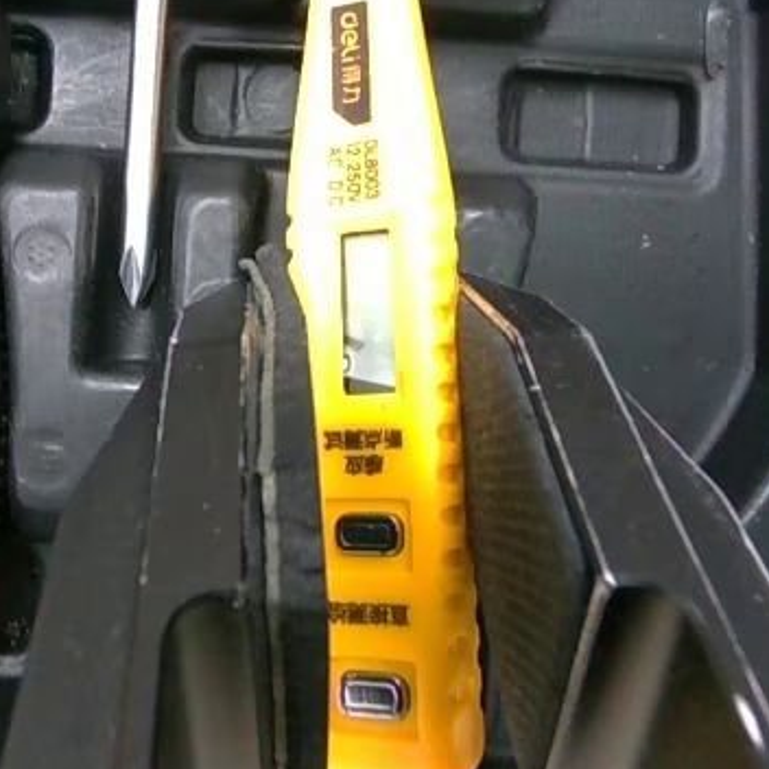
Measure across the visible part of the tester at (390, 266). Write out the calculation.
Actual size ≈ 1.8 cm
Edge pixels: (291, 273), (454, 263)
Size in the image = √((454 − 291)² + (273 − 263)²) = 163 px
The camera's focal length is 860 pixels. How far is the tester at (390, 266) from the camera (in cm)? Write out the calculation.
Distance from the camera = focal length × actual size ÷ size in the image = 860 × 1.8 ÷ 163 = 9.5 cm
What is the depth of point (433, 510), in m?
0.086
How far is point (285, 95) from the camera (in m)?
0.114
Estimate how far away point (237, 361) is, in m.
0.074
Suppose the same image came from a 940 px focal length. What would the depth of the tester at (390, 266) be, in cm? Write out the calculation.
Distance from the camera = focal length × actual size ÷ size in the image = 940 × 1.8 ÷ 163 = 10.4 cm
